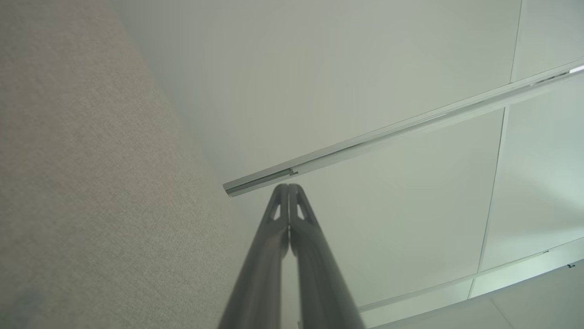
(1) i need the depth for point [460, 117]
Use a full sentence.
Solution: From the lens, point [460, 117] is about 71.0 cm away.
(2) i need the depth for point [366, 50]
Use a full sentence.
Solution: From the lens, point [366, 50] is about 61.0 cm away.
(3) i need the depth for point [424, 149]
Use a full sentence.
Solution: From the lens, point [424, 149] is about 76.9 cm away.
